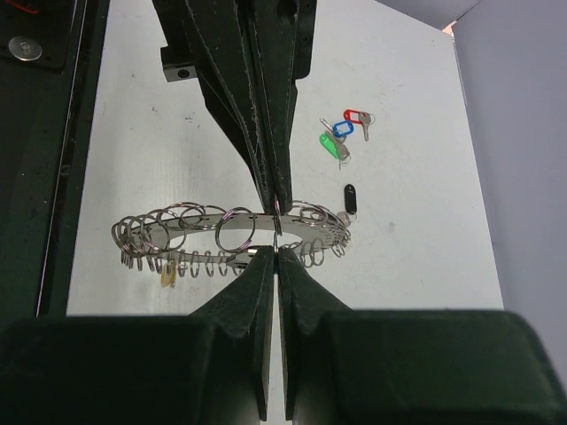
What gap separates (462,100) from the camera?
75.8 centimetres

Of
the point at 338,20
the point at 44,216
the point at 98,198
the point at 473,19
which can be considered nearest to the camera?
the point at 44,216

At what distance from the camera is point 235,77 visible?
0.134 metres

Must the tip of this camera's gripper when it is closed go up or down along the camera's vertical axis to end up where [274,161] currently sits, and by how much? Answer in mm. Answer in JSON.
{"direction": "up", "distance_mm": 39}

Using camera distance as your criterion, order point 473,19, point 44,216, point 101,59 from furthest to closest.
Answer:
point 473,19
point 101,59
point 44,216

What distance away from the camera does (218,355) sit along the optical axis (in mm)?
43

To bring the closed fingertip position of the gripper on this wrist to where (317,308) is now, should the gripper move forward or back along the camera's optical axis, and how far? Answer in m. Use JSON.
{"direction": "back", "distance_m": 0.067}

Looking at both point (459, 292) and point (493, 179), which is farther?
point (493, 179)

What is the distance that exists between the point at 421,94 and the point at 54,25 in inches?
24.37

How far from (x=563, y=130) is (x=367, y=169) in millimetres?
356

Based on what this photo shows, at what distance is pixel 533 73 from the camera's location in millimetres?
653

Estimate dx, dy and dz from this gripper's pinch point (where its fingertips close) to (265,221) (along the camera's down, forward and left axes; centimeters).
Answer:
(-1.4, 1.0, 0.5)

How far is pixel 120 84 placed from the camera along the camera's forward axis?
42.2 cm

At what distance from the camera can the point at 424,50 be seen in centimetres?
74.4

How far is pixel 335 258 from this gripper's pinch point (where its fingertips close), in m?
0.362

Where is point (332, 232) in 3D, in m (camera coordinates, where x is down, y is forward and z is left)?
(0.011, 0.176, -0.026)

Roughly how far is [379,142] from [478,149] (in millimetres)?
284

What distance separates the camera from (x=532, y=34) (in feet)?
2.172

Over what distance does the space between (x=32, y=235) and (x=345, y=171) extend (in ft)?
1.358

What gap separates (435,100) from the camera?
71.3 cm

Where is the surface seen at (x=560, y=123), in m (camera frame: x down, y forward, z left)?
(-0.154, 0.604, -0.488)

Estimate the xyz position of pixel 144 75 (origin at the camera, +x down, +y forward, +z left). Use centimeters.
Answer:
(-17.2, 43.9, 17.4)

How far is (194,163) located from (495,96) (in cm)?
64.5

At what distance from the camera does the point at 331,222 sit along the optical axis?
0.174 meters

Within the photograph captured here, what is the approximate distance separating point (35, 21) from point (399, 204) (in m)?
0.551

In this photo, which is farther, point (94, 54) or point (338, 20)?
point (338, 20)

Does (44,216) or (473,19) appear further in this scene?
(473,19)
